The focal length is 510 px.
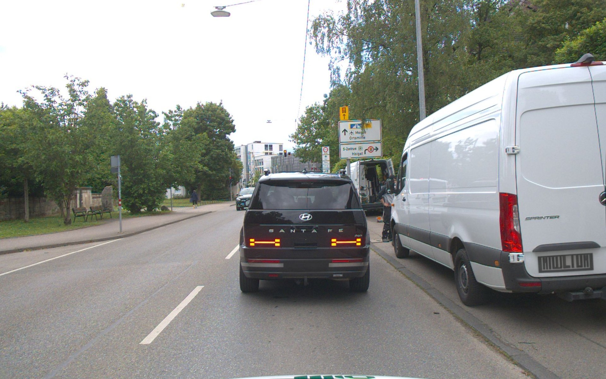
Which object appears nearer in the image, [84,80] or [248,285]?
[248,285]

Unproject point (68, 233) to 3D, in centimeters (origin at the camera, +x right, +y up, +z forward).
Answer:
(-972, -181, 2069)

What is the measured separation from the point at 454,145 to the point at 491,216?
5.21 feet

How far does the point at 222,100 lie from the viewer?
62.7m

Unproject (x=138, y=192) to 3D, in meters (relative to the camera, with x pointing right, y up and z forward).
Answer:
(-10.93, -0.35, 32.90)

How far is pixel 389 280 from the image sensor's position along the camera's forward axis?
8504 mm

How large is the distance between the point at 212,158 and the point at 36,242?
1677 inches

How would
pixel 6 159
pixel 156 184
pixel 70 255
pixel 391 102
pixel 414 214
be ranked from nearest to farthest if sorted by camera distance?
pixel 414 214
pixel 70 255
pixel 391 102
pixel 6 159
pixel 156 184

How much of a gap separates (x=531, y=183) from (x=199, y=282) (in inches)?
210

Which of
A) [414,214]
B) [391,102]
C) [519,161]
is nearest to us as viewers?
[519,161]

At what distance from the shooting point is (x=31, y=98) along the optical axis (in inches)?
878

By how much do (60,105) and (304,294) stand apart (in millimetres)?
19387

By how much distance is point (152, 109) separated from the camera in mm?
36289

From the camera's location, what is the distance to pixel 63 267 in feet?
37.5

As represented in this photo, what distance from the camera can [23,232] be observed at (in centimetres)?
2074

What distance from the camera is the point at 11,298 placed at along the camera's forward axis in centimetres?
788

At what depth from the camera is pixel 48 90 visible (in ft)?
72.4

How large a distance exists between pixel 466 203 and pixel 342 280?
1877 millimetres

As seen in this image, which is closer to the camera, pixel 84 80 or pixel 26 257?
pixel 26 257

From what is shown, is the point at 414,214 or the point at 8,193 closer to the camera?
the point at 414,214

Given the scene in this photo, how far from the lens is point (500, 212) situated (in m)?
5.38

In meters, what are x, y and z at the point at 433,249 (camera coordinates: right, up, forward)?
(1.99, -0.96, 8.12)

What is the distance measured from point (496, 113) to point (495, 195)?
33.6 inches
